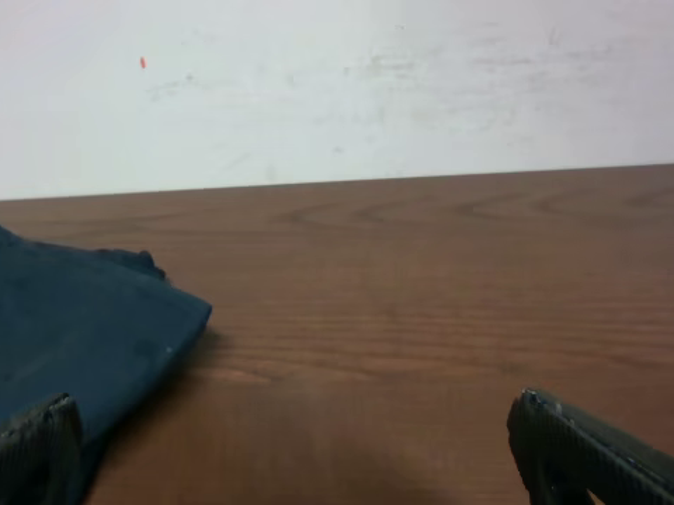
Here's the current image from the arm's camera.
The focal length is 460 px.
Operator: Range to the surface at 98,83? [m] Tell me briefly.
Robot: In camera coordinates, the surface at 98,83 has a depth of 0.533m.
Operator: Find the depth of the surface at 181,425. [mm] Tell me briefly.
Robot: In camera coordinates, the surface at 181,425 has a depth of 283mm.
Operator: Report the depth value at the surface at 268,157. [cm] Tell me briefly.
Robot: From the viewpoint of this photo, the surface at 268,157 is 59.1cm away.
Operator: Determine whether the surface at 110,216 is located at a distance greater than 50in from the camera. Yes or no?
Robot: no
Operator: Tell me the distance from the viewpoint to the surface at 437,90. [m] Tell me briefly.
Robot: The surface at 437,90 has a depth from the camera of 0.563m.
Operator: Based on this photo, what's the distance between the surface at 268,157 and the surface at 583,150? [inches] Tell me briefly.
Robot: The estimated distance from the surface at 583,150 to the surface at 268,157 is 15.9in.
